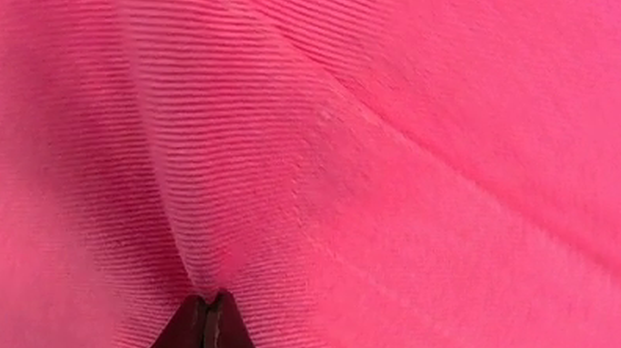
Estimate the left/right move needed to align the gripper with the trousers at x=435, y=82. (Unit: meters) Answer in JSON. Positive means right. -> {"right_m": 0.048}
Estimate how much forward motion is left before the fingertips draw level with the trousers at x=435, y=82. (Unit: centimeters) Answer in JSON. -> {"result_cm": 2.7}
